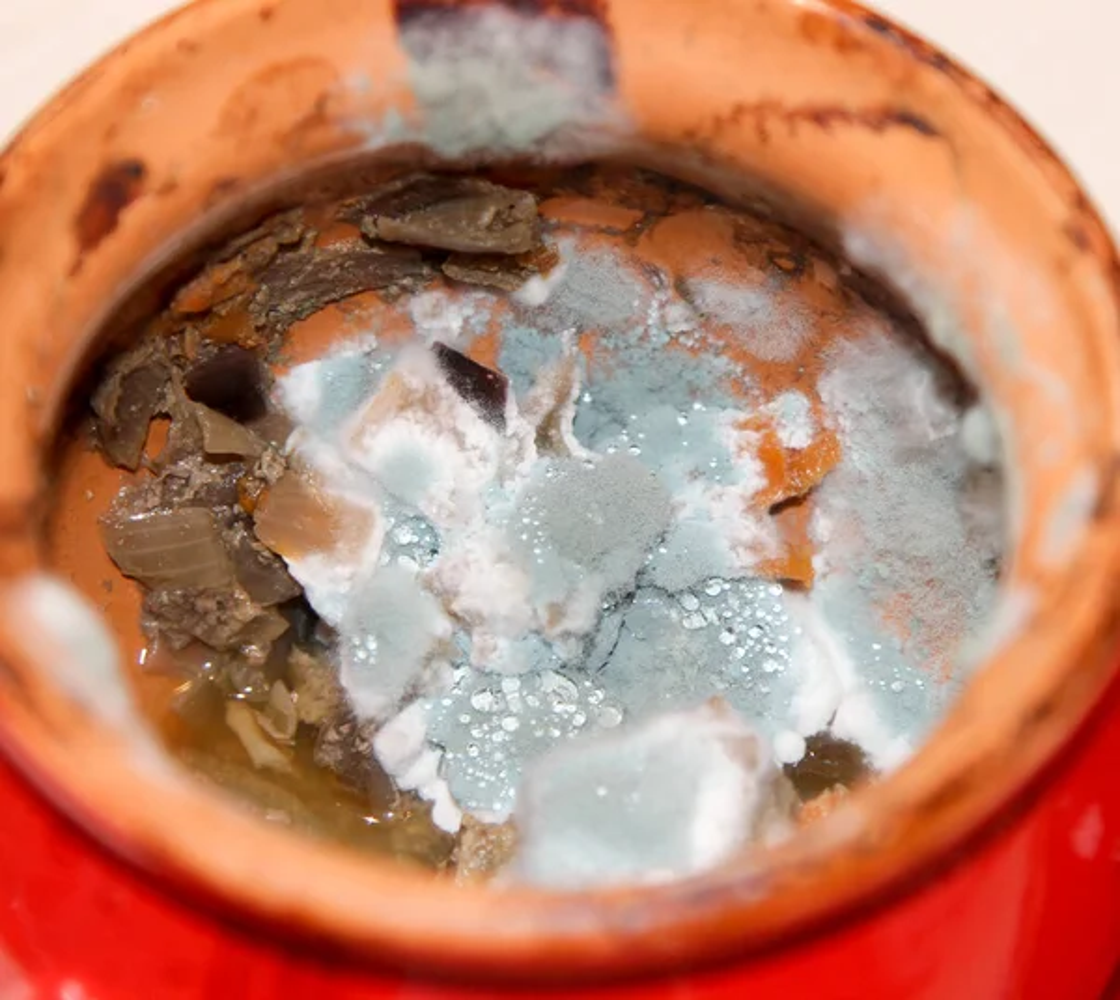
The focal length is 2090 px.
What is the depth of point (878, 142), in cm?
26.0
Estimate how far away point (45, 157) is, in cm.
25.1
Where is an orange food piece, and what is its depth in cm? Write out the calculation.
Location: (308, 519)
Edges: (256, 508), (370, 532)
Size in the image = sqrt((370 - 256)^2 + (532 - 508)^2) = 116 px
Real size: about 1.7 cm
Depth = focal length * real size / size in the image = 2090 * 1.7 / 116 = 30.6 cm
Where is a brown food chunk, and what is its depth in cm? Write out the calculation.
Location: (452, 215)
Edges: (359, 208), (536, 221)
Size in the image = sqrt((536 - 359)^2 + (221 - 208)^2) = 177 px
Real size: about 2.5 cm
Depth = focal length * real size / size in the image = 2090 * 2.5 / 177 = 29.5 cm
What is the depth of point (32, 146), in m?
0.25
